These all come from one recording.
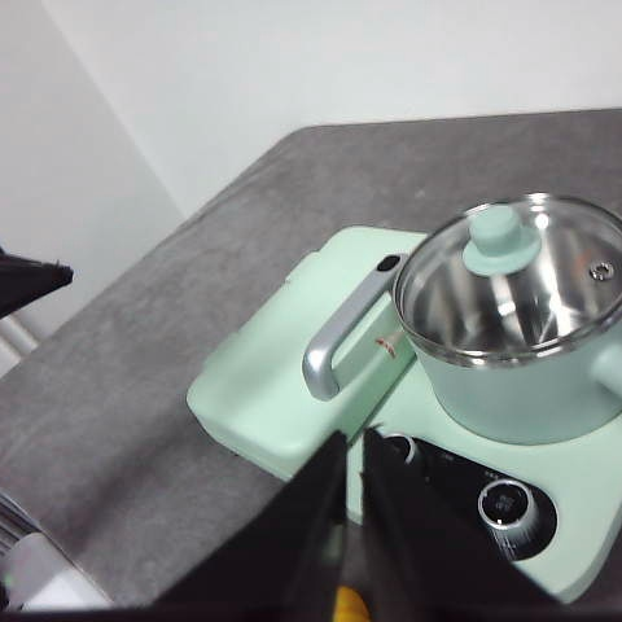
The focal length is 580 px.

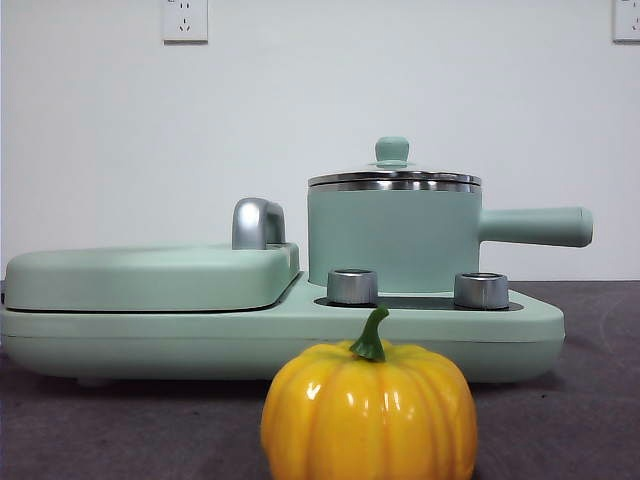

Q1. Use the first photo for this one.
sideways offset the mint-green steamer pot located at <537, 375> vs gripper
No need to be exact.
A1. right 11 cm

